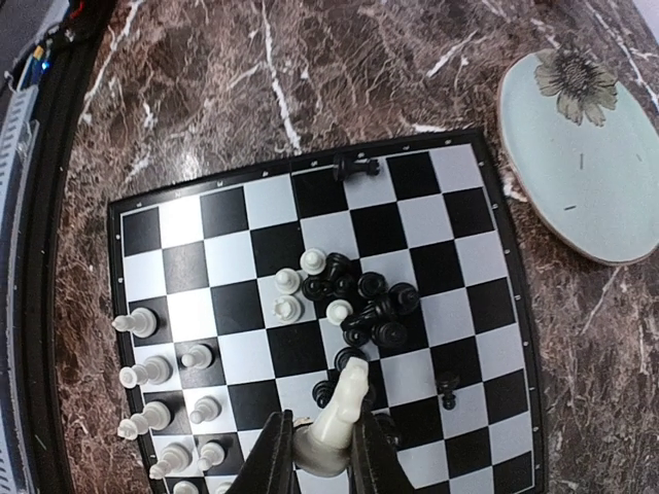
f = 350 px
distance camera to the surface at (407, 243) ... 8.5 in
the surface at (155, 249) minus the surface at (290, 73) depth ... -1.6 in
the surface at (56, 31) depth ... 11.1 in
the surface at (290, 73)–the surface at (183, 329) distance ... 8.3 in
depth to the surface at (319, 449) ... 3.2 in
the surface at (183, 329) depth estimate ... 8.3 in
